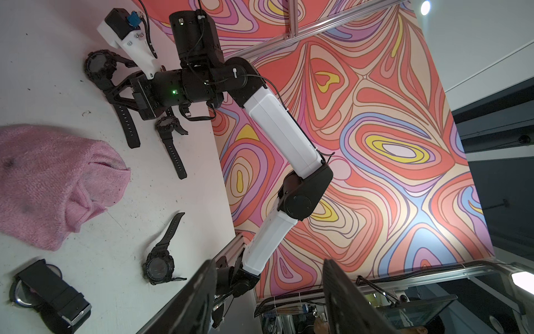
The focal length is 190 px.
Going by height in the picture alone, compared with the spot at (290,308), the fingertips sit higher.
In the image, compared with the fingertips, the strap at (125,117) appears higher.
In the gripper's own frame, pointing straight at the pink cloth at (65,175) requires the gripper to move down.
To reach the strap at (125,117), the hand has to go left.
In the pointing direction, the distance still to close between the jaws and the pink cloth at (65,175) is 13 cm.
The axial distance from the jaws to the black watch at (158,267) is 16 cm.
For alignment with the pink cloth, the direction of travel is left.
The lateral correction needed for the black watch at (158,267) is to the left.
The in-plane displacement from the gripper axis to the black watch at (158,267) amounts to 20 cm left and 22 cm down.
